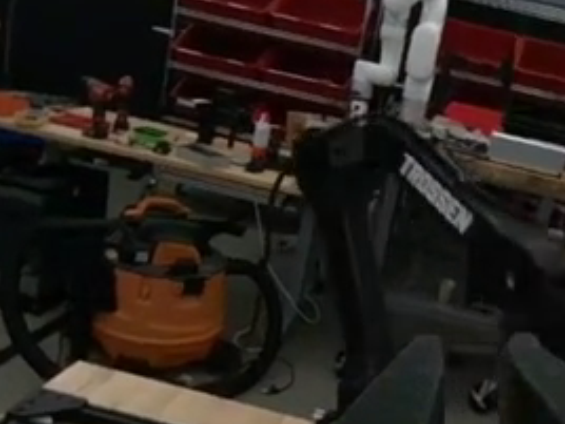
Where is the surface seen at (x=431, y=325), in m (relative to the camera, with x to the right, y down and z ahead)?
(0.642, 0.492, 2.876)

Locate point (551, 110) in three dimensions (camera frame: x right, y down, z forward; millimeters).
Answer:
(1435, -549, 3502)

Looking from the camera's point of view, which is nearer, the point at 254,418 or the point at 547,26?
the point at 254,418

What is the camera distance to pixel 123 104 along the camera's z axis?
10.921ft

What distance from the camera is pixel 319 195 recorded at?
0.683m

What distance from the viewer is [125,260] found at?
253.5 centimetres

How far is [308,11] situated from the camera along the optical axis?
4.028 m

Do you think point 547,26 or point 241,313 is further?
point 547,26

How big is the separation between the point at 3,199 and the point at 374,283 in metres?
2.497

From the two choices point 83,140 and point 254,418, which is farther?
point 83,140

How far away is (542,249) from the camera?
20.70 inches

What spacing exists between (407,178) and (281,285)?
2.427 metres

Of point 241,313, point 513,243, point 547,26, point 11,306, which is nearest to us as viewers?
point 513,243

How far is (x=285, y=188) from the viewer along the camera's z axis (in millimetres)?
2816

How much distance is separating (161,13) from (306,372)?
267.4 centimetres

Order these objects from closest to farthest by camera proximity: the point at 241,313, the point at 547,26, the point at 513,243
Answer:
the point at 513,243 < the point at 241,313 < the point at 547,26

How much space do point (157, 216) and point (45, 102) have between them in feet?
4.021

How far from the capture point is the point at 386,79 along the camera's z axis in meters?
2.569

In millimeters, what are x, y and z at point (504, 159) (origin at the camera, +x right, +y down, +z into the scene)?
(838, -202, 2493)

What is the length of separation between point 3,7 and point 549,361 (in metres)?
5.129

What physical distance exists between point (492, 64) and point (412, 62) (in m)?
1.255

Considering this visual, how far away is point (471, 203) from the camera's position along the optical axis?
22.27 inches

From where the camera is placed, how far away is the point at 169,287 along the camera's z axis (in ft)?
8.118
